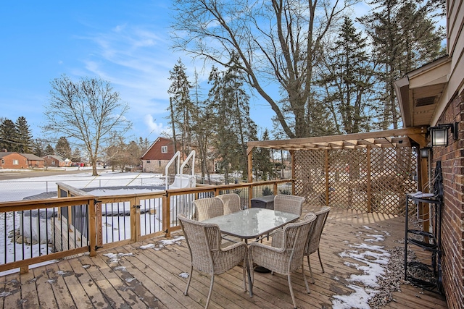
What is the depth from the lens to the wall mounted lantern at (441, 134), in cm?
214.5
